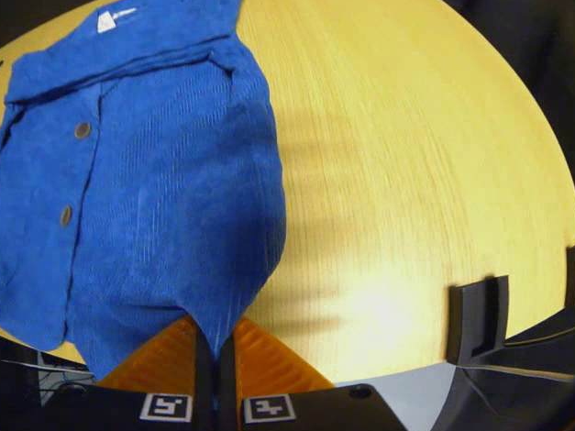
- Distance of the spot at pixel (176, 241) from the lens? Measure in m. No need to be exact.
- 0.19 m.
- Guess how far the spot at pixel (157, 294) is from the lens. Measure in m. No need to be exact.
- Estimated at 0.18 m.
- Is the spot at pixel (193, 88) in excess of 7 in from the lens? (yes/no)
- yes
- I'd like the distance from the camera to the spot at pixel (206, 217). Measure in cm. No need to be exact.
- I'd estimate 19 cm.
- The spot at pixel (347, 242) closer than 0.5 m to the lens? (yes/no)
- yes
